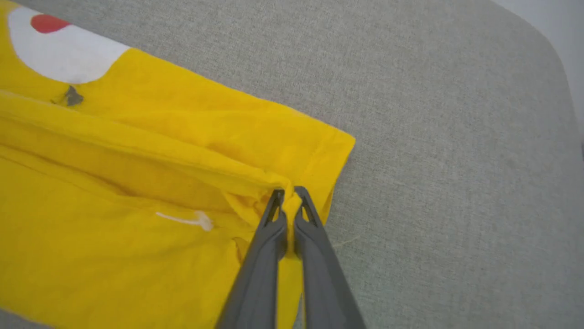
Prompt: Give me the range from the camera to point (321, 46). Reply in plain English.
Response: Its depth is about 16.6 centimeters.

Prompt: From the camera, how far is point (80, 317)? Reply in plain English.
Response: Roughly 10.1 centimeters from the viewpoint.

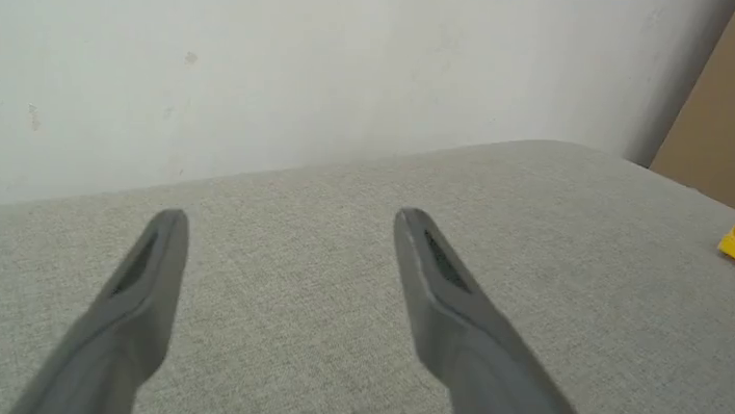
Prompt: Give me the range from the camera to point (280, 2). Reply in plain English.
Response: Its depth is about 43.2 centimeters.

Prompt: From the camera, how far is point (460, 312)? Reply in plain English.
Response: Roughly 8.0 centimeters from the viewpoint.

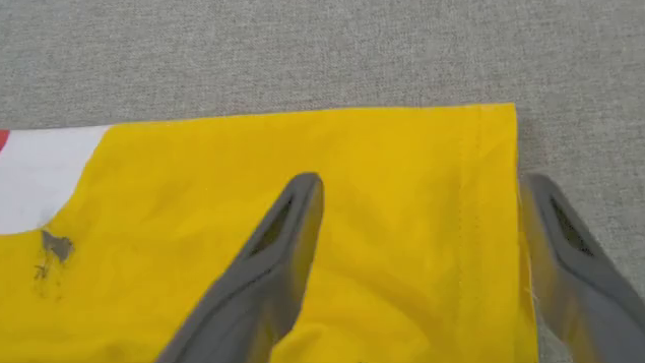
Prompt: Give me the range from the camera to point (138, 94). Reply in plain English.
Response: Its depth is about 21.5 centimeters.

Prompt: From the camera, how far is point (296, 147)? Reply in plain English.
Response: Roughly 17.6 centimeters from the viewpoint.

